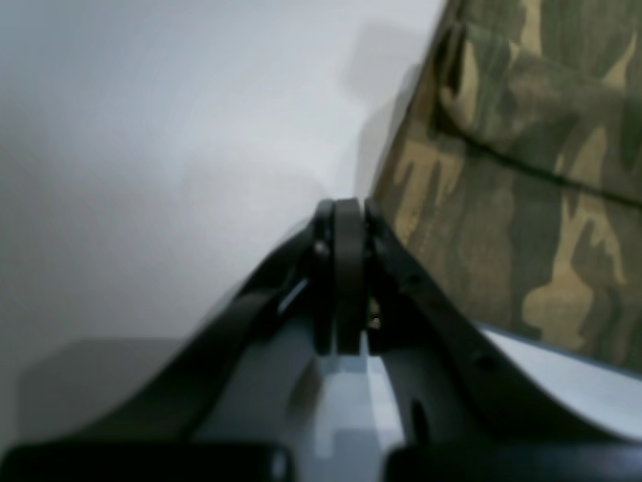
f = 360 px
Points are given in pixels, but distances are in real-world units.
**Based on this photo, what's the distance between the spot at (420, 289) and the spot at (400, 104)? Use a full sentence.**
The actual distance between the spot at (420, 289) and the spot at (400, 104) is close to 3.5 inches.

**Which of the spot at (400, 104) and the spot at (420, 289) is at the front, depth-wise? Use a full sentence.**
Between the spot at (420, 289) and the spot at (400, 104), the nearer to the camera turns out to be the spot at (420, 289).

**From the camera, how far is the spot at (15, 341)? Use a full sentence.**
The spot at (15, 341) sits 4.7 inches from the camera.

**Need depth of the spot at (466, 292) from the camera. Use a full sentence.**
Looking through the camera, the spot at (466, 292) is about 5.1 inches away.

